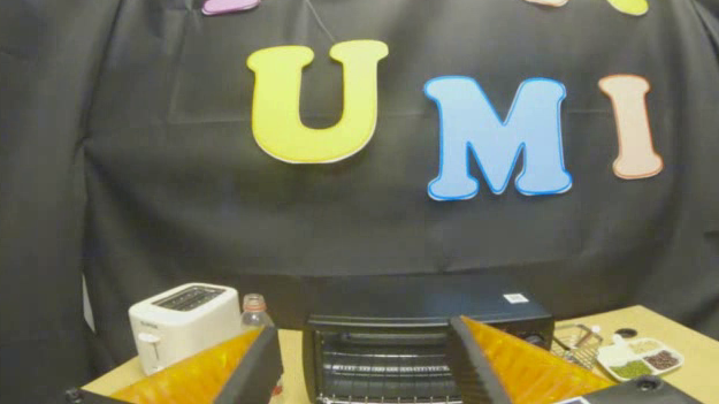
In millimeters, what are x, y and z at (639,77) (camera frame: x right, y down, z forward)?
(837, -384, 797)

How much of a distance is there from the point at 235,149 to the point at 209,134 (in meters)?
0.086

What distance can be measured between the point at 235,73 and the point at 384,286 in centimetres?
69.4

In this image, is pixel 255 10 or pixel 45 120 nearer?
pixel 45 120

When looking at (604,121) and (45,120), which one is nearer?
(45,120)

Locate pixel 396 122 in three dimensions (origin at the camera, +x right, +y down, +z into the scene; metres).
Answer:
(0.087, -0.209, 0.838)

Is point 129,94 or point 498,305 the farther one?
point 129,94

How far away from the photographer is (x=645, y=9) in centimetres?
79.1

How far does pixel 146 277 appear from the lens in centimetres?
86.6

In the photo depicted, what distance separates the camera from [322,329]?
49.2cm

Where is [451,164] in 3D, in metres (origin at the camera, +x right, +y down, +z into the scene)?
(0.214, -0.097, 0.832)

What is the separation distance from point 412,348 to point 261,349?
2.003 ft

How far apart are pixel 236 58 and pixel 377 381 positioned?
2.984 ft

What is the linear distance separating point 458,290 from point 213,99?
761 millimetres

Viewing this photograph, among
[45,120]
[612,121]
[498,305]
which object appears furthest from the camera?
[612,121]

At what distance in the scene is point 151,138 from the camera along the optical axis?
0.849 meters

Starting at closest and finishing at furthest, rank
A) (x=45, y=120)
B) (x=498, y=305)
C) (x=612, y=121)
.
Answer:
1. (x=498, y=305)
2. (x=45, y=120)
3. (x=612, y=121)

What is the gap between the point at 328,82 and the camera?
854mm

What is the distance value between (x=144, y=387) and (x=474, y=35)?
1.004 metres

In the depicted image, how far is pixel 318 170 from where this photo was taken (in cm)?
84.0

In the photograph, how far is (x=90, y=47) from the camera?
76.5 centimetres

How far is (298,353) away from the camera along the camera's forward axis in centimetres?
72.9

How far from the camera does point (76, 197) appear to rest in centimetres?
77.8
